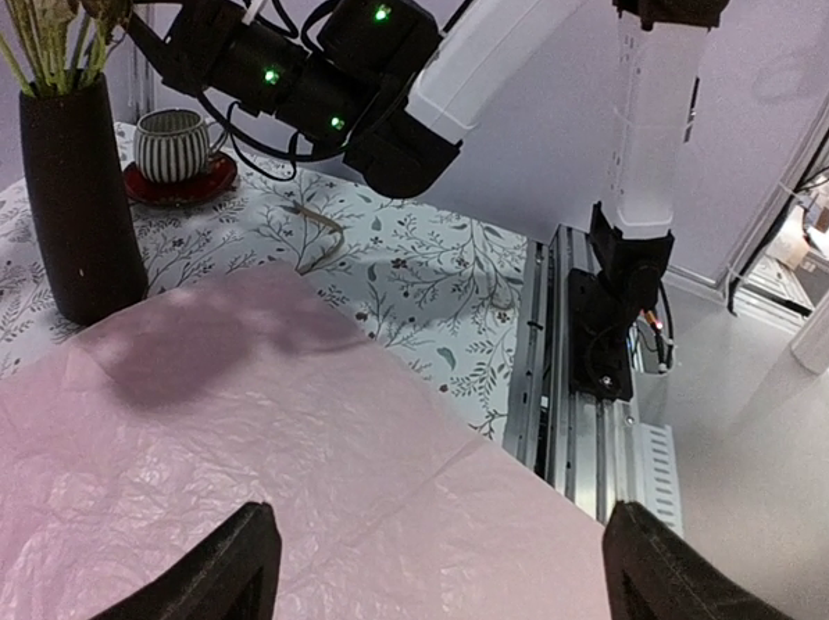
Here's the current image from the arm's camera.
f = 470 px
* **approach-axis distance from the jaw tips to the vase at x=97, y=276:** 24 cm
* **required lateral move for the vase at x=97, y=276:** left
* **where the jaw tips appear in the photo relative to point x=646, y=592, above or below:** above
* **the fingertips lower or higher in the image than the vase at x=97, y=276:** lower
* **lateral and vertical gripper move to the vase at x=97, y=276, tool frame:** left by 29 cm, then down by 4 cm
